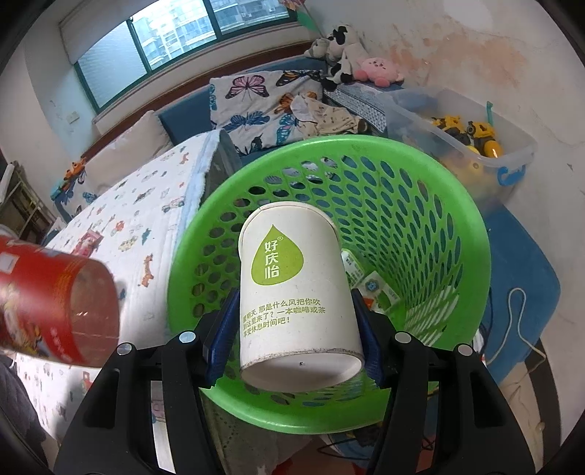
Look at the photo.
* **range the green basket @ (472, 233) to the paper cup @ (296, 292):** 127 millimetres
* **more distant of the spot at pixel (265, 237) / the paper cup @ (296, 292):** the spot at pixel (265, 237)
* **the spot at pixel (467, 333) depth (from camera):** 88 millimetres
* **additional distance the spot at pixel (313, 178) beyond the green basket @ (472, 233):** 151 millimetres
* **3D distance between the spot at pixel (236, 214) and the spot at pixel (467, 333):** 250 millimetres
